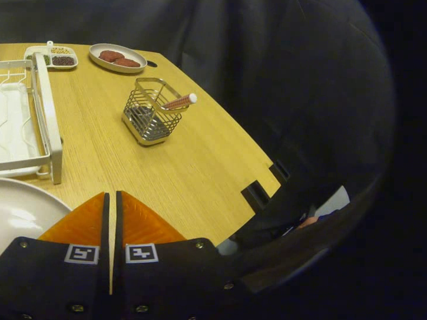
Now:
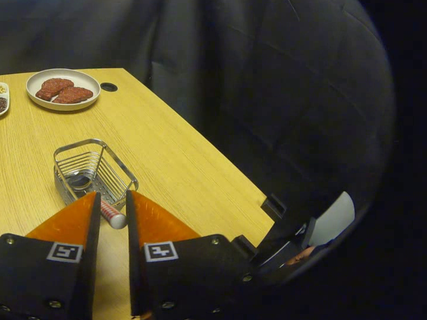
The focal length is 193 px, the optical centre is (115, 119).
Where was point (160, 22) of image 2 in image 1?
[193, 20]
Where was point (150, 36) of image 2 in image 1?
[183, 30]
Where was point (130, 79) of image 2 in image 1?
[166, 61]
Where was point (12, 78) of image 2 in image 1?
[73, 46]
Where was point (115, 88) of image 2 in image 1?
[155, 65]
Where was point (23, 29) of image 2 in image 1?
[80, 11]
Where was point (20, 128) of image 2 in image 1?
[87, 78]
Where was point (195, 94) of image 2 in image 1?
[217, 82]
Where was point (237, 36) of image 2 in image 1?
[256, 37]
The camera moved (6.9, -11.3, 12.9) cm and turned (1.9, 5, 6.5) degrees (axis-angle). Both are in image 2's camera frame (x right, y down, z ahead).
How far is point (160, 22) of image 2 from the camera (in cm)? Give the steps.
Same point in image 1: (193, 20)
Lens distortion: too large to triangulate
Estimated depth ≈ 84.1 cm
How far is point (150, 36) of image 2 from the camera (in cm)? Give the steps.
Same point in image 1: (183, 30)
Lens distortion: too large to triangulate
Estimated depth ≈ 88.5 cm
